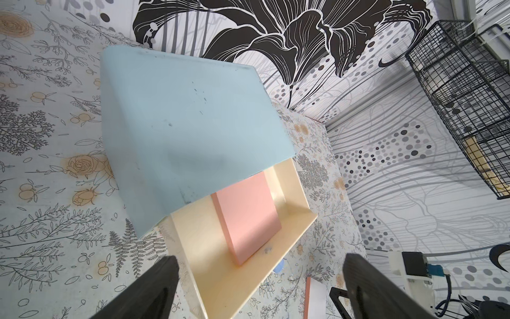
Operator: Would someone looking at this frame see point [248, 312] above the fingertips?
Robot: no
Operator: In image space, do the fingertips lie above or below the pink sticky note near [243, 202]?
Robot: below
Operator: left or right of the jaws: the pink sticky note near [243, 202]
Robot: left
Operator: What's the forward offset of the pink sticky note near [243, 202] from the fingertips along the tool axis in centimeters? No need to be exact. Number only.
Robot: 10
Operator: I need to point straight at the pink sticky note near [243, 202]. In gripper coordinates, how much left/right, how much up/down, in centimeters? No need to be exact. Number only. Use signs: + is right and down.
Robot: (-2, 5)
